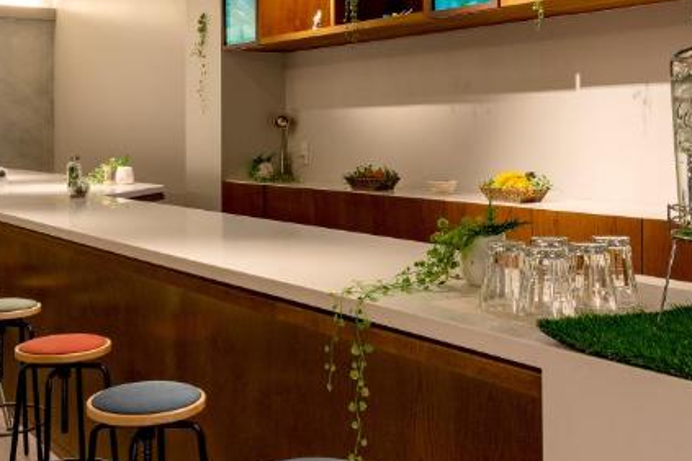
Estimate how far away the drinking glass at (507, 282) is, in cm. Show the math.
Endpoints: (508, 240), (503, 312)
True size ≈ 14.3 cm
Size in pixels = sqrt((508 - 503)^2 + (312 - 240)^2) = 72 px
Focal length ≈ 940 px
Depth = focal length * true size / size in pixels = 940 * 14.3 / 72 = 186.7 cm
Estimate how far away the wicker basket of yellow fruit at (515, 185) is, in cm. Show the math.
Endpoints: (480, 187), (550, 187)
True size ≈ 33.6 cm
Size in pixels = 550 - 480 = 70 px
Depth = focal length * true size / size in pixels = 940 * 33.6 / 70 = 451.2 cm
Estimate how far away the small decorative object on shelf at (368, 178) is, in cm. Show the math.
Endpoints: (343, 175), (400, 180)
True size ≈ 31.5 cm
Size in pixels = sqrt((400 - 343)^2 + (180 - 175)^2) = 57 px
Depth = focal length * true size / size in pixels = 940 * 31.5 / 57 = 519.5 cm
